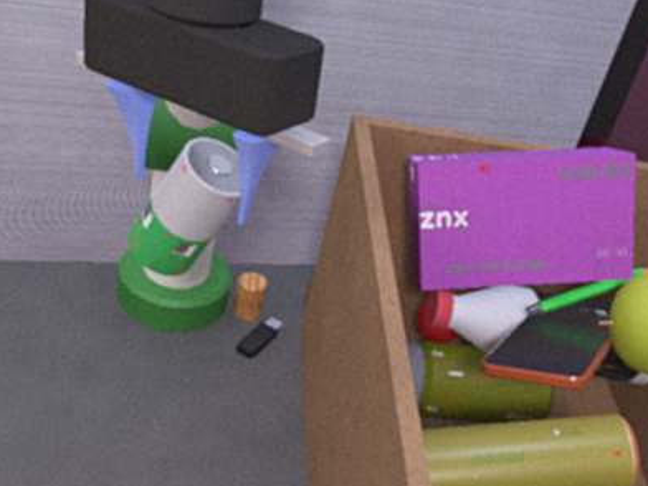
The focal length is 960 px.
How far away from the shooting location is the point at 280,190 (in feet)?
3.798

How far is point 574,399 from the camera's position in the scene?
2.758ft

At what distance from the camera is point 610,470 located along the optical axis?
0.531 m

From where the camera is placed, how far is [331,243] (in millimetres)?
740

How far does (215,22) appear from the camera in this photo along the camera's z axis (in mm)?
384

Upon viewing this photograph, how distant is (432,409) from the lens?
29.65 inches

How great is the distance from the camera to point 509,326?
71.9cm

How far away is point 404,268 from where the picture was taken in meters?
0.796

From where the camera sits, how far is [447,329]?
2.477 ft
